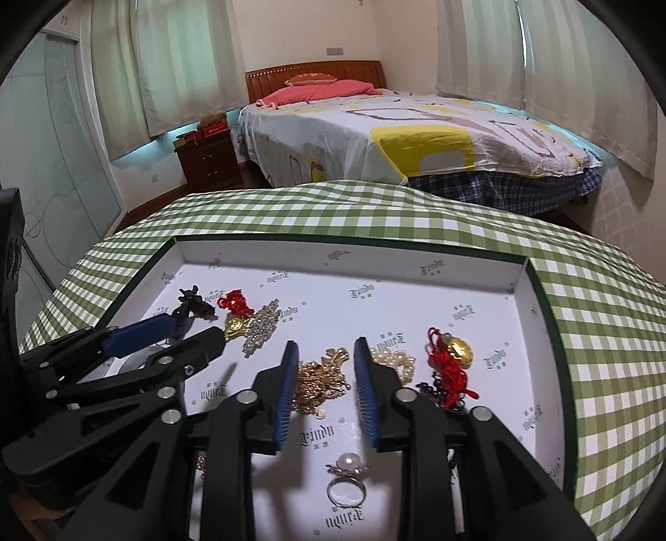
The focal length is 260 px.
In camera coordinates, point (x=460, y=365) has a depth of 0.13 meters.
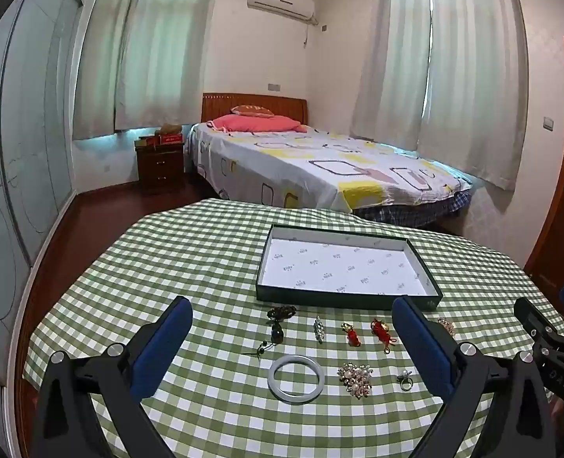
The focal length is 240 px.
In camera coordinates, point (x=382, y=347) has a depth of 0.30 meters.
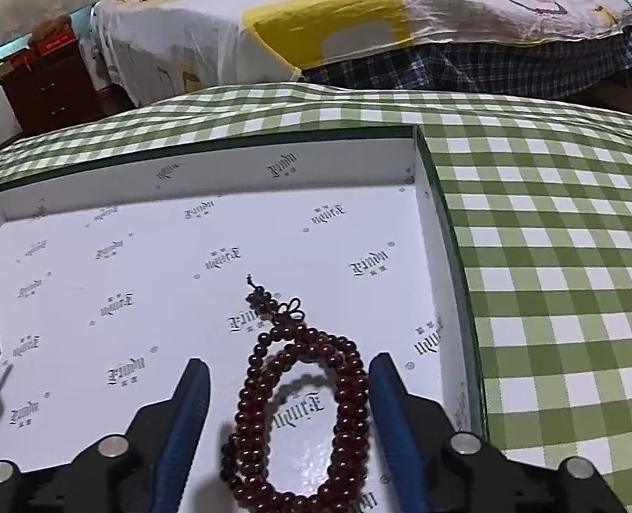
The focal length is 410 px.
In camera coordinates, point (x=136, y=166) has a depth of 0.23 meters.
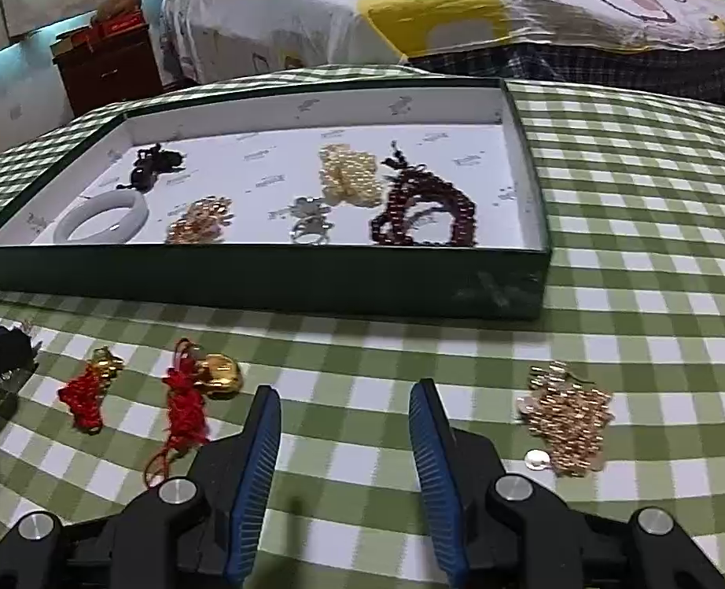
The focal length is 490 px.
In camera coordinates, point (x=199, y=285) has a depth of 0.21 meters.
